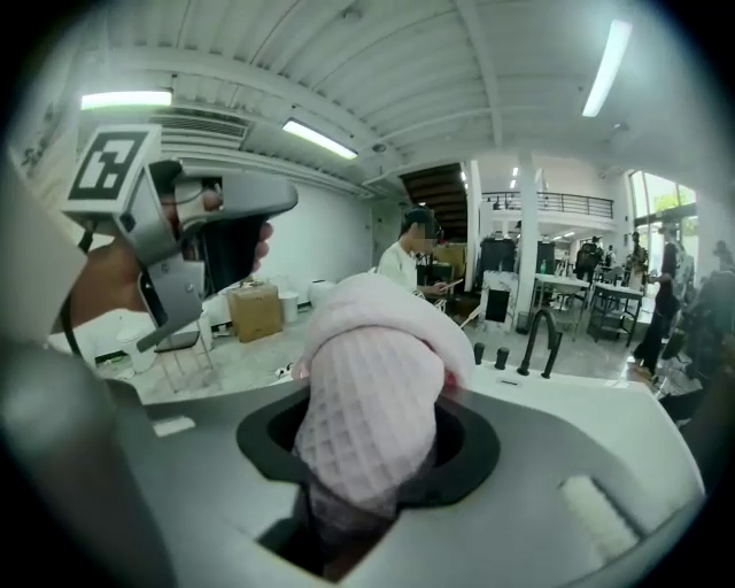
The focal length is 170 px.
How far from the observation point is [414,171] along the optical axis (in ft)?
9.267

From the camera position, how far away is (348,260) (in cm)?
401.9

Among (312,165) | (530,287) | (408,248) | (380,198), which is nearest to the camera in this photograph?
(408,248)

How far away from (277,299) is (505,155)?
384.0 cm

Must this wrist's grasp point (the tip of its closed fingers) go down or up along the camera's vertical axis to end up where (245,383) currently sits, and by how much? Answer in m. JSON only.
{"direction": "down", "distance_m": 0.750}

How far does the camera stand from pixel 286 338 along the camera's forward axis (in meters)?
2.023

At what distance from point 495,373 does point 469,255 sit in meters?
2.479

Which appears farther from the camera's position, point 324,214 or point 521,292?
point 324,214

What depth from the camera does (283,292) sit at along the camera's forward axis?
8.611 ft

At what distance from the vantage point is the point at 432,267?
2399mm

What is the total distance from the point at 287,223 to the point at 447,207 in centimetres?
320.7

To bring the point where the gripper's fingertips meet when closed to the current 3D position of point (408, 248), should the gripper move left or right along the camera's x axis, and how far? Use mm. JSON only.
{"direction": "right", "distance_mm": 234}

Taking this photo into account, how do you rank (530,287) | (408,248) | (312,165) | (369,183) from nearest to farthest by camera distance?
(408,248) < (530,287) < (312,165) < (369,183)

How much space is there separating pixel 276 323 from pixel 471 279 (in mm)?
3040

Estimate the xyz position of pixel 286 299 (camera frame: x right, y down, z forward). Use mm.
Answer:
(-1247, 132, 2370)

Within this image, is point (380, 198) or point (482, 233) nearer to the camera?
point (482, 233)

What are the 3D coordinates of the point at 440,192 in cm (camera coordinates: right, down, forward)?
(138.9, -198.4, 309.0)

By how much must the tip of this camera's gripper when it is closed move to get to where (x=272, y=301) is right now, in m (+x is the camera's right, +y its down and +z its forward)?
(-1.267, 0.092, 1.932)

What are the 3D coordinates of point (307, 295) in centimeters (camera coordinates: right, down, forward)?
(-125.8, 10.8, 323.6)

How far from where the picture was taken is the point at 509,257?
2208 mm

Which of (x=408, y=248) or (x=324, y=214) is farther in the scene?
(x=324, y=214)

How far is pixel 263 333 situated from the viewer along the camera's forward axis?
1.981 meters

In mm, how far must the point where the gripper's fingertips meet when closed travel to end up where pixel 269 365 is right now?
1842

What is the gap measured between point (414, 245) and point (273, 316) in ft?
6.448

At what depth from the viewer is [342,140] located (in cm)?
211.8

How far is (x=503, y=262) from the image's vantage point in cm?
225.0

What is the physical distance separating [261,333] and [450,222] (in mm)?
4078
